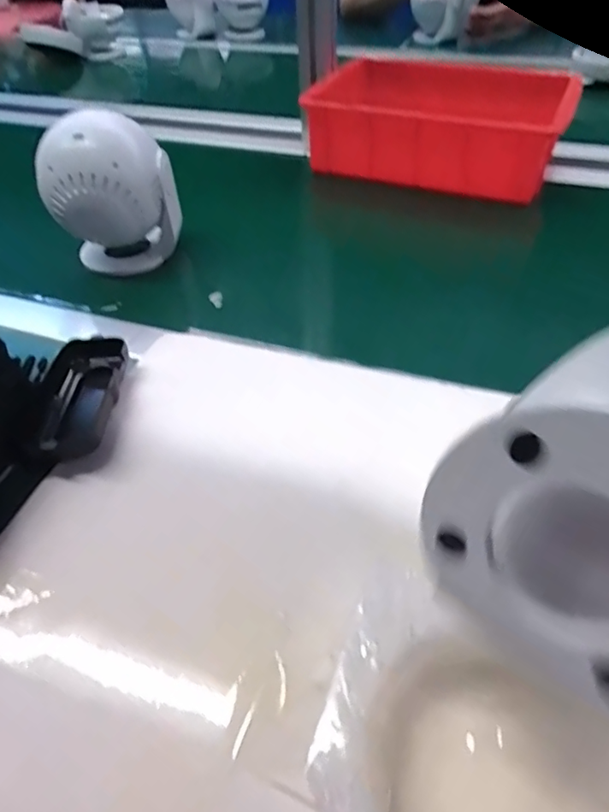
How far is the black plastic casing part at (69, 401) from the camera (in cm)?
38.2
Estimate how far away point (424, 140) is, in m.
0.607
